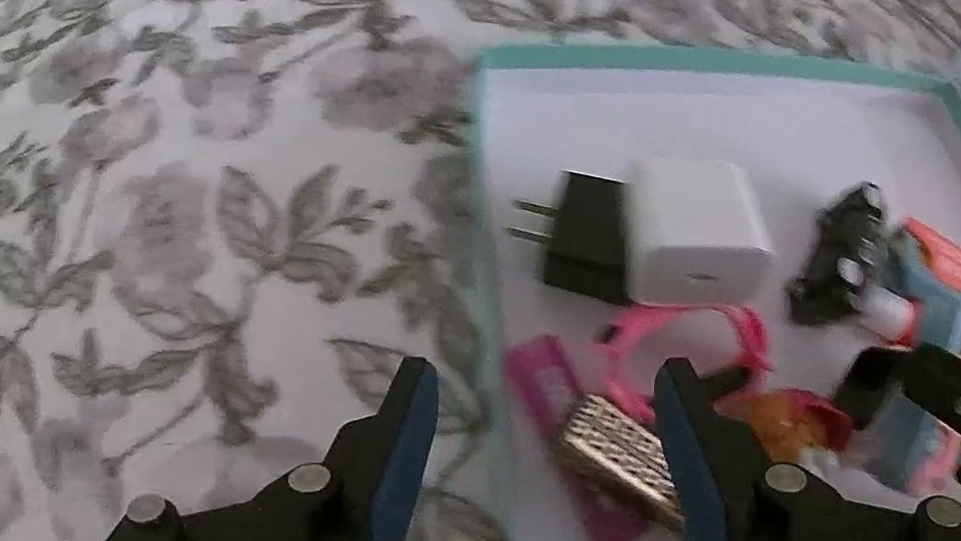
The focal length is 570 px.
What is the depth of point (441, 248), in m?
0.223
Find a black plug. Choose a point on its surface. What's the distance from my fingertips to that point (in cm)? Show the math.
Where the fingertips would meet: at (541, 376), depth ≈ 13.1 cm
Black plug: at (582, 237), depth ≈ 19.8 cm
Forward = object depth - fingertip depth = 19.8 - 13.1 = 6.7 cm
Right of the fingertips ≈ 1.4 cm
Down from the fingertips ≈ -3.2 cm
Distance = sqrt(forward^2 + right^2 + down^2) = sqrt(6.7^2 + 1.4^2 + (-3.2)^2) = 7.6 cm
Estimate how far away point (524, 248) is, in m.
0.223
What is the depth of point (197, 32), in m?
0.265
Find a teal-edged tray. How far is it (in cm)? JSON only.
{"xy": [495, 296], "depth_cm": 20.1}
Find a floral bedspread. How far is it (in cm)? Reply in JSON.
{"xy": [179, 195], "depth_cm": 21.8}
